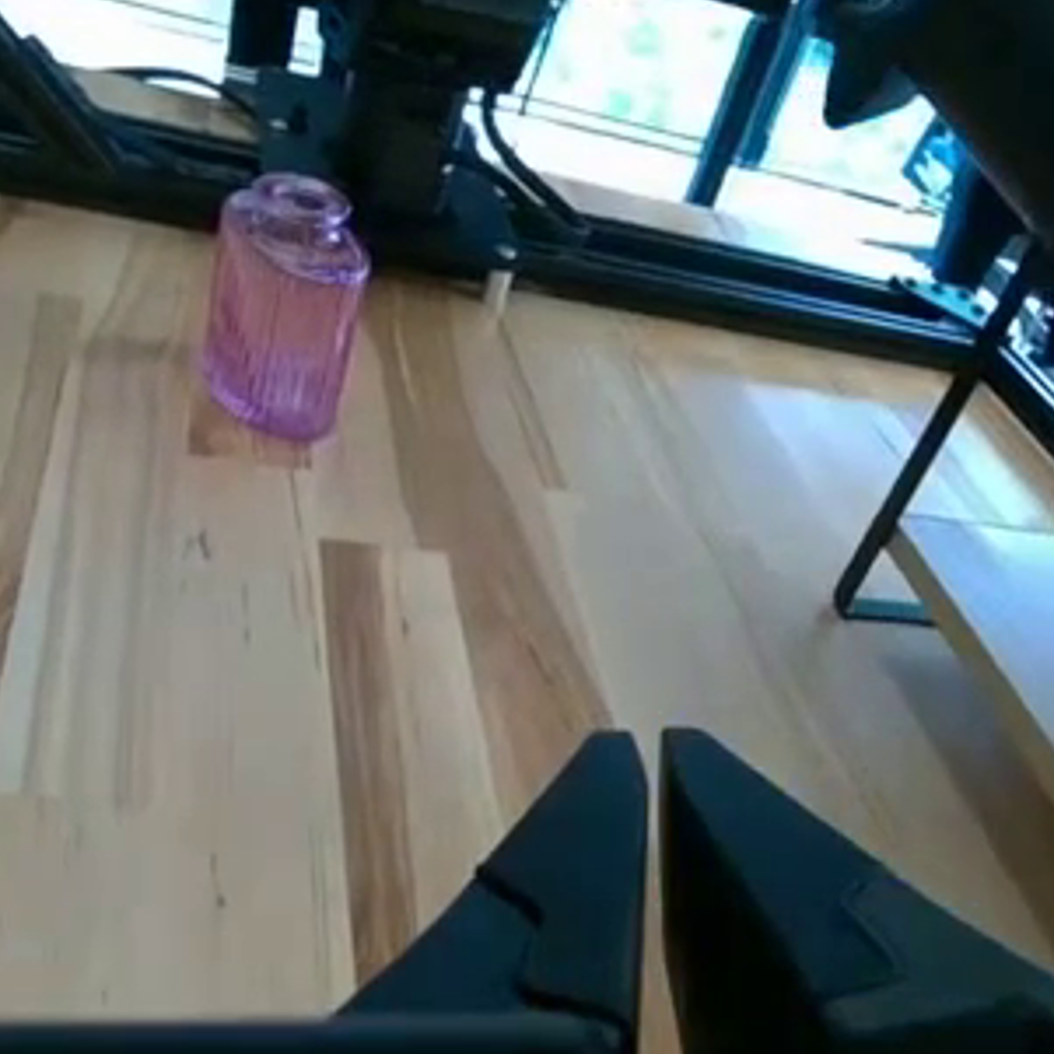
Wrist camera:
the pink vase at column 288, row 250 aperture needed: 5.4 centimetres
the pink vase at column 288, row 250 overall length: 8.9 centimetres
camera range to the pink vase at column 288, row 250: 39.7 centimetres
